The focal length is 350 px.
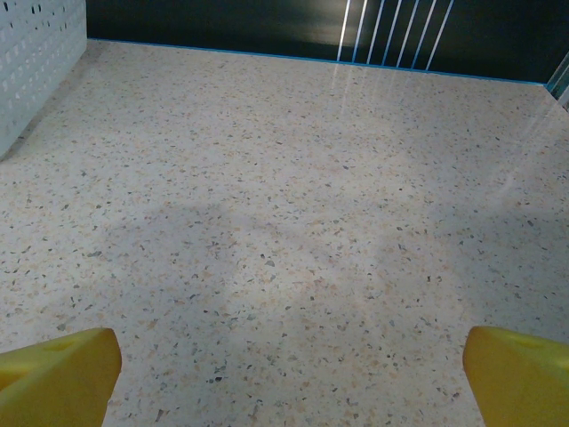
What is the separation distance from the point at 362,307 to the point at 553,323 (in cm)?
10.8

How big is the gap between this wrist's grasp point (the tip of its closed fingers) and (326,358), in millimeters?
86

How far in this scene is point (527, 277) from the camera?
0.697 ft

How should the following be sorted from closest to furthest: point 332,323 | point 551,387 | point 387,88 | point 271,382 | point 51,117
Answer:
1. point 551,387
2. point 271,382
3. point 332,323
4. point 51,117
5. point 387,88

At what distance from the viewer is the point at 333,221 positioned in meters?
0.231

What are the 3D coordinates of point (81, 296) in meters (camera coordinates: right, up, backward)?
(-0.107, -0.042, -0.181)

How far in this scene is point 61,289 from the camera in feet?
0.600

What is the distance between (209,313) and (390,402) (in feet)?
0.318

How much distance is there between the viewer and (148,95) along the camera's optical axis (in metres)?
0.313

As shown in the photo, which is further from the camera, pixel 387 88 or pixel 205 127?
pixel 387 88

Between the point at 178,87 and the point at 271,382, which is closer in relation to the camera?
the point at 271,382

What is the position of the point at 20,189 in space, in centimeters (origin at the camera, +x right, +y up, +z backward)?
(-17.5, 1.9, -22.7)

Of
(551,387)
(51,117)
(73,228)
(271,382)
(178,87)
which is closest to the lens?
(551,387)

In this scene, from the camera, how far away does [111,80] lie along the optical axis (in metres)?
0.325

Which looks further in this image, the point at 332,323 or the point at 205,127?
the point at 205,127

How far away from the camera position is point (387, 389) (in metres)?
0.162

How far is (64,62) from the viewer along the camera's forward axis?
305mm

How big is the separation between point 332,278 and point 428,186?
0.117m

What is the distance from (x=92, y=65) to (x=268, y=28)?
0.194m

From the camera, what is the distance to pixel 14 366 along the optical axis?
0.236 ft

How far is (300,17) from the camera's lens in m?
0.390

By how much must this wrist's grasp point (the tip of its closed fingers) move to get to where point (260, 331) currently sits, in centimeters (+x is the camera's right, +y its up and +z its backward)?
(-1.4, -2.3, -8.3)

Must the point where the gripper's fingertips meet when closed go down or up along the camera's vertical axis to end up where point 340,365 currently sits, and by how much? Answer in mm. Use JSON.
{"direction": "down", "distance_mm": 37}

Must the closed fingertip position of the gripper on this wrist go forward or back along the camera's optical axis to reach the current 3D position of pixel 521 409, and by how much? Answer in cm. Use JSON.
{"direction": "back", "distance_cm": 2.0}

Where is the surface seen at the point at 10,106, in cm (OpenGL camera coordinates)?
(-18.8, 7.6, -23.5)

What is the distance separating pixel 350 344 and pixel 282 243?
72mm

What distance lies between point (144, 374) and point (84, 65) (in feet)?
1.026
